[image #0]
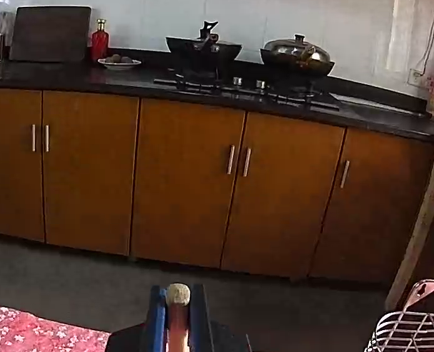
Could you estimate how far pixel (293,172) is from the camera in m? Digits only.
1.40

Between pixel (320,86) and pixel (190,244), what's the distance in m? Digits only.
1.00

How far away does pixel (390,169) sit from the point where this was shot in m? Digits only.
1.39

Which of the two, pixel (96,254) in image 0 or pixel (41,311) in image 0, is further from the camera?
pixel (96,254) in image 0

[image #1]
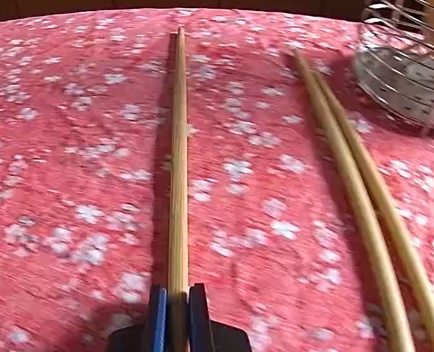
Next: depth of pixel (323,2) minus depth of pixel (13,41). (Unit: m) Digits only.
1.01

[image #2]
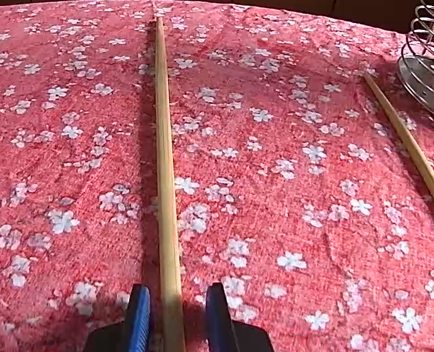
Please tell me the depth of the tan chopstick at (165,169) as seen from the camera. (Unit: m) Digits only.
0.16

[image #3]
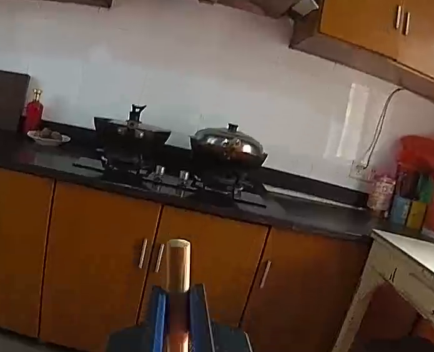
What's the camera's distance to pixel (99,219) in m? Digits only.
1.24

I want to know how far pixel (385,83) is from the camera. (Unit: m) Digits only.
1.83

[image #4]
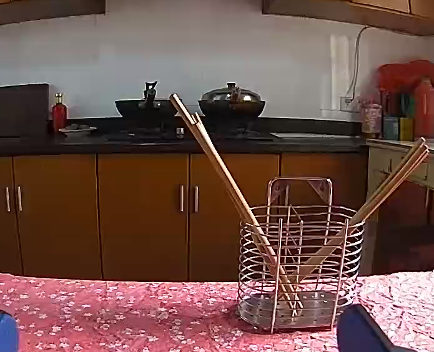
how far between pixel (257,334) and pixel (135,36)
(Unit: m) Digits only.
1.87

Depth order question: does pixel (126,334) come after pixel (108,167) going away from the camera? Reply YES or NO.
NO

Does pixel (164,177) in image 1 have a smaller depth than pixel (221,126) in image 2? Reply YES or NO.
YES

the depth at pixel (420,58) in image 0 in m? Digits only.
1.77

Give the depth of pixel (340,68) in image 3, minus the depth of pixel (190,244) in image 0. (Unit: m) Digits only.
0.29

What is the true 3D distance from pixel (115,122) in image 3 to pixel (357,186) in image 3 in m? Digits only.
1.24

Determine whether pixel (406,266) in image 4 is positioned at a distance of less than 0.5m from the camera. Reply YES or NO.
NO

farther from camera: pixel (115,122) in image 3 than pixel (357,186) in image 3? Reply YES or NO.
NO

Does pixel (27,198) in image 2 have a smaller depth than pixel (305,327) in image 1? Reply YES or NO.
NO

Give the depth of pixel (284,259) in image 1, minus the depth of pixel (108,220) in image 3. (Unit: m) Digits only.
-1.10

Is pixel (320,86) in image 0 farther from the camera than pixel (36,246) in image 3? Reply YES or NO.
YES

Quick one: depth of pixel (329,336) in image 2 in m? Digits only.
0.12

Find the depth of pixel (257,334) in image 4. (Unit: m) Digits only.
0.41

